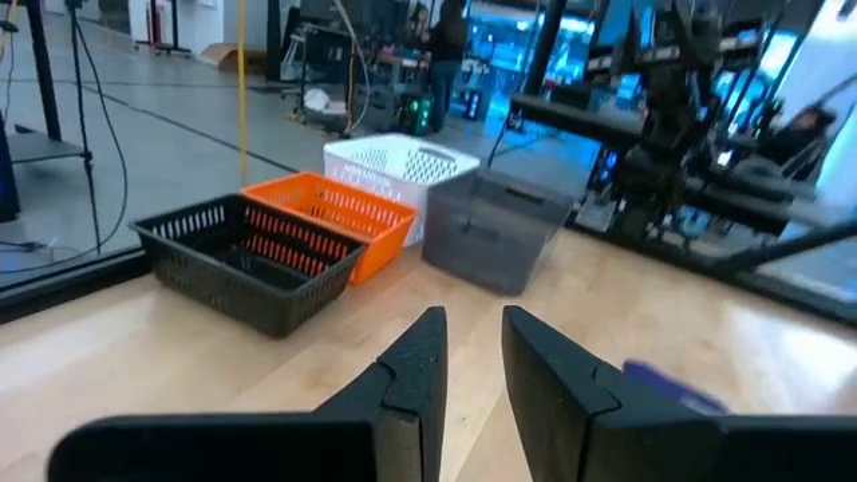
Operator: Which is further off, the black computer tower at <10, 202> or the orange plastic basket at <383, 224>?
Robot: the black computer tower
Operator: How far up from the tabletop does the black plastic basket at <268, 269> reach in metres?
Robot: approx. 0.055 m
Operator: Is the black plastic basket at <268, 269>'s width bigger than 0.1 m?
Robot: yes
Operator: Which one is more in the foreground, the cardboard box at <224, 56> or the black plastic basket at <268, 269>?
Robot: the black plastic basket
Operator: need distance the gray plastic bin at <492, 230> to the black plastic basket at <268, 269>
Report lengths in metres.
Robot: approx. 0.218 m
